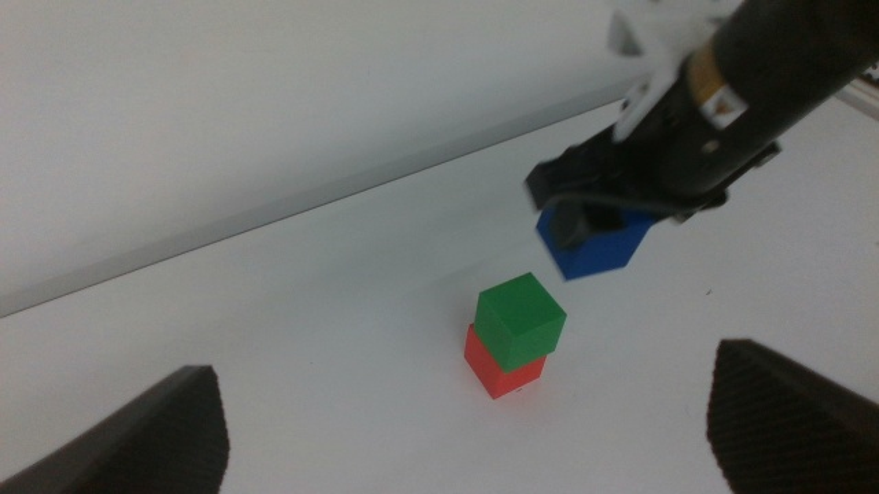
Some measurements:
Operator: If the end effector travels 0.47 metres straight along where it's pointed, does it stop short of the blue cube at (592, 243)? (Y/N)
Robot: N
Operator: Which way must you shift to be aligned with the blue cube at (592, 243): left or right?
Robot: Looks like right.
